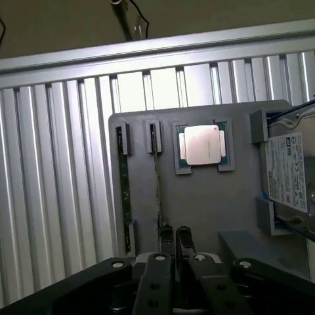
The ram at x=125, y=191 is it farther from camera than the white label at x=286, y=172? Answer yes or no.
yes

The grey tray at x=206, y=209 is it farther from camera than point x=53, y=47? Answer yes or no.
no

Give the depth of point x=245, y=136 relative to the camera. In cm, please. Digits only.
29.1

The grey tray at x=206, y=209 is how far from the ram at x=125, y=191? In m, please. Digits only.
0.094

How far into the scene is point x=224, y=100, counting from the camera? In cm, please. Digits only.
30.0

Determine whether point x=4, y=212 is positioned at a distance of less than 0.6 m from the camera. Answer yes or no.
yes

